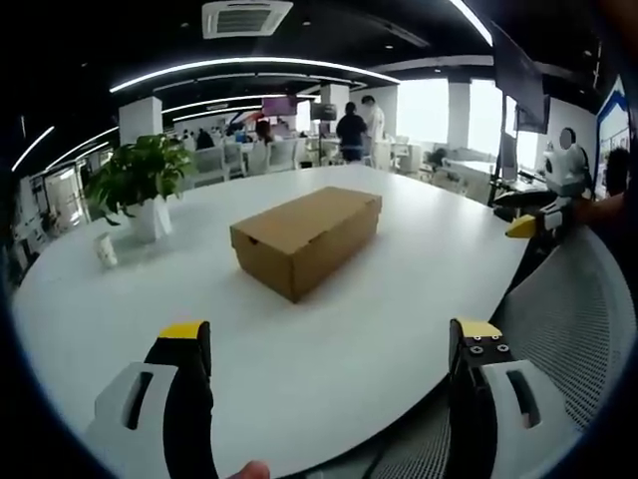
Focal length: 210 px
depth from camera for point (223,211) -> 0.652 m.
What distance is point (330,169) from the camera at? -> 1.212 m.
Depth check: which is nearer the camera, point (287,315) or point (379,55)? -> Point (287,315).
Straight-line distance, point (461,148) to point (223,211)? -> 5.027 m.
